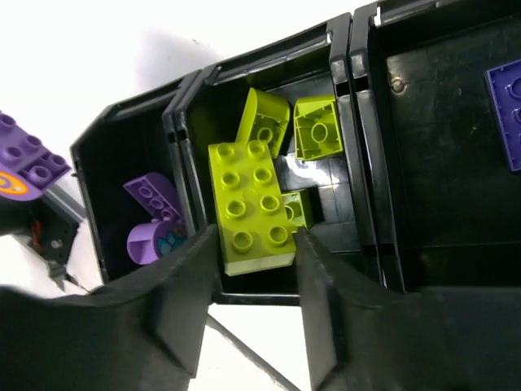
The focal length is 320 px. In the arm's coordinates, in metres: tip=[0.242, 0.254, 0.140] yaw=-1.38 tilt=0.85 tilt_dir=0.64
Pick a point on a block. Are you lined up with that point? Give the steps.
Block: pixel (257, 242)
Where the gripper would land, going straight down: (255, 233)
Gap right in the image ≈ 0.005 m
Gap up in the image ≈ -0.002 m
Image right, in the arm's axes = (cos(yaw), sin(yaw)) = (cos(-1.38), sin(-1.38)) = (0.190, -0.982)
Image up, in the arm's axes = (-sin(yaw), cos(yaw)) = (0.982, 0.190)
Move = gap right × image right + gap up × image up = 0.005 × (0.190, -0.982) + (-0.002) × (0.982, 0.190) = (-0.001, -0.005) m
Goal = tip + move = (0.242, 0.254) + (-0.001, -0.005) = (0.241, 0.249) m
Length of the move = √((-0.001)² + (-0.005)²) = 0.005 m
Lined up (within 0.02 m)? 0.005 < 0.02, so yes
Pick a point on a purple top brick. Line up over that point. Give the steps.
Purple top brick: pixel (152, 191)
Where the gripper would land, going straight down: (255, 233)
Gap right in the image ≈ -0.164 m
Gap up in the image ≈ 0.001 m
Image right, in the arm's axes = (cos(yaw), sin(yaw)) = (cos(-1.38), sin(-1.38)) = (0.190, -0.982)
Image up, in the arm's axes = (-sin(yaw), cos(yaw)) = (0.982, 0.190)
Move = gap right × image right + gap up × image up = -0.164 × (0.190, -0.982) + 0.001 × (0.982, 0.190) = (-0.030, 0.161) m
Goal = tip + move = (0.242, 0.254) + (-0.030, 0.161) = (0.212, 0.415) m
Length of the move = √((-0.030)² + 0.161²) = 0.164 m
Lined up already (within 0.02 m)? 0.164 ≥ 0.02, so no
